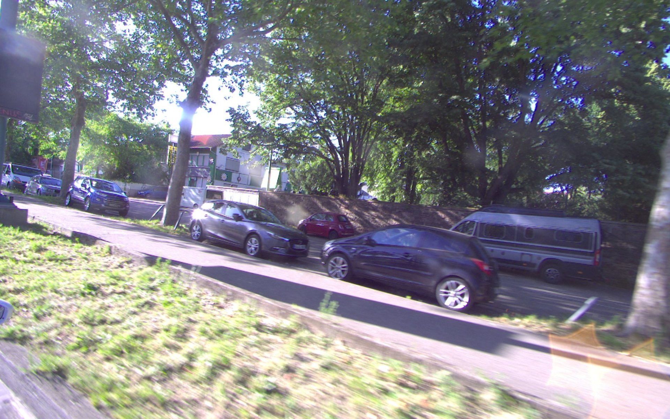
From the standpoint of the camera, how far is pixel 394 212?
19839 millimetres

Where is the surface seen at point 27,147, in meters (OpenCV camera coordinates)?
(-54.45, -12.16, 60.74)

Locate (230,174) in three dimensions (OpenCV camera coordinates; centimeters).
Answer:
(-1330, -541, 4337)

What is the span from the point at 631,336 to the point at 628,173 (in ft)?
45.0

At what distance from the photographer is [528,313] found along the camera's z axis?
23.7 ft

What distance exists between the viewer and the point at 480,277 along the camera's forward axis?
6008 mm

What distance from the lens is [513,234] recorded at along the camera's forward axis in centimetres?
1387

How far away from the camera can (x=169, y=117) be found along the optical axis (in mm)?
15439

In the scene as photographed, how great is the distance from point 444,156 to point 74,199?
1964cm

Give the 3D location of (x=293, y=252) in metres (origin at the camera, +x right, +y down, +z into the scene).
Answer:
(-1.18, 0.89, 9.38)

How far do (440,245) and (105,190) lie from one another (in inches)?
670

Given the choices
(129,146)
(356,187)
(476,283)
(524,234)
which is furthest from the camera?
(129,146)

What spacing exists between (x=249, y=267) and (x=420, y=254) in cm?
338

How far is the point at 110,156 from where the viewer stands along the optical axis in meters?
40.4

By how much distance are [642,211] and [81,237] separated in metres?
24.3

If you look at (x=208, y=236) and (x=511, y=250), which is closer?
(x=208, y=236)

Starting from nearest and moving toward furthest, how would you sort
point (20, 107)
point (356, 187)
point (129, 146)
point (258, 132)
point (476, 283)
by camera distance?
point (476, 283)
point (20, 107)
point (258, 132)
point (356, 187)
point (129, 146)

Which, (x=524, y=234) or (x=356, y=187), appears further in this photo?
(x=356, y=187)

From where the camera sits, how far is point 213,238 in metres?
10.4

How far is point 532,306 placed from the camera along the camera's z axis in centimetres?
793

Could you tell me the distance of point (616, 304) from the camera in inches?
392

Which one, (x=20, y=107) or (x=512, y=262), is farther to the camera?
(x=512, y=262)

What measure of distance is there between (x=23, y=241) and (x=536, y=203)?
40495 mm
